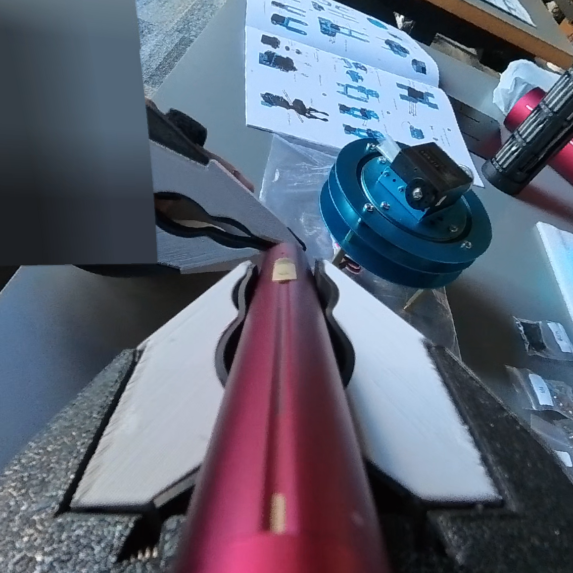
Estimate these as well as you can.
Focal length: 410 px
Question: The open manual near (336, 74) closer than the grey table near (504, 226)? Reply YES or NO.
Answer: NO.

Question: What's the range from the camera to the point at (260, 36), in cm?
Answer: About 51.5 centimeters.

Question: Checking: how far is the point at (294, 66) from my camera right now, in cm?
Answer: About 49.9 centimeters.

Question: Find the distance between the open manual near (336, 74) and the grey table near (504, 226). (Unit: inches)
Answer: About 10.9 inches.

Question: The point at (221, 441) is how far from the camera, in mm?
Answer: About 60 millimeters.

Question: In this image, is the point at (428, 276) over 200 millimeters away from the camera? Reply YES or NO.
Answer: YES.

